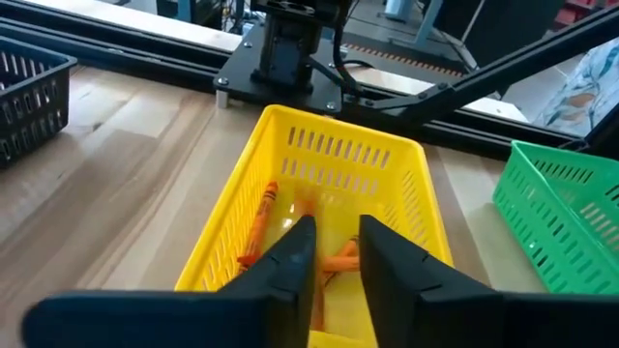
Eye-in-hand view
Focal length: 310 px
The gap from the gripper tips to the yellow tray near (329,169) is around 12.9 cm.
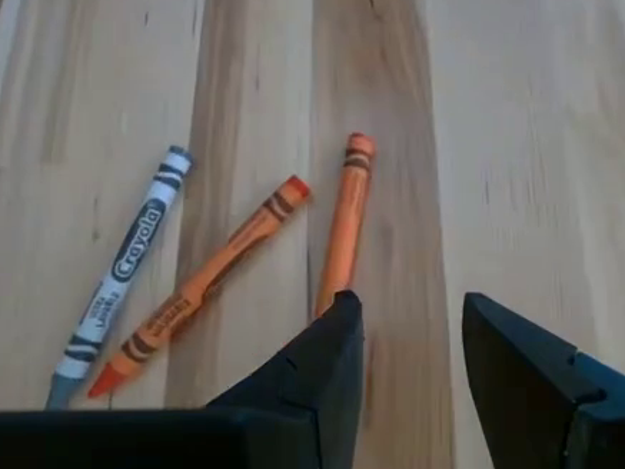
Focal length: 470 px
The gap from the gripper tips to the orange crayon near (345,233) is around 4.9 cm.
